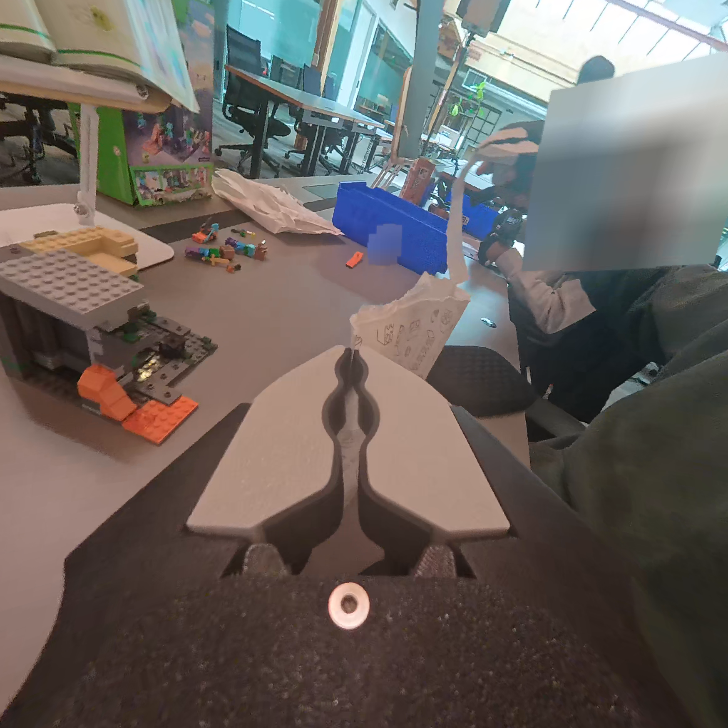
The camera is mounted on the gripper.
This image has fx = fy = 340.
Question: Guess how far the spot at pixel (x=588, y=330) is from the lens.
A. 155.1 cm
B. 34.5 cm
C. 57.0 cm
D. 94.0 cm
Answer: D.

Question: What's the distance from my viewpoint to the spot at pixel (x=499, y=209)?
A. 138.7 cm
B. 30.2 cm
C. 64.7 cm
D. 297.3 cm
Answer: A.

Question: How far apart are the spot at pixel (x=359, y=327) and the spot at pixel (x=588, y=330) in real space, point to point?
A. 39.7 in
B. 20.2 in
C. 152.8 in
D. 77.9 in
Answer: A.

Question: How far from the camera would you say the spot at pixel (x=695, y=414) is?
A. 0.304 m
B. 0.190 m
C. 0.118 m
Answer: A.

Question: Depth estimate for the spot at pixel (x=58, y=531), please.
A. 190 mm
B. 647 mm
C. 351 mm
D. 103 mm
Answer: A.

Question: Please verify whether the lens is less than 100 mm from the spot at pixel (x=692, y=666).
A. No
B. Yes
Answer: A.

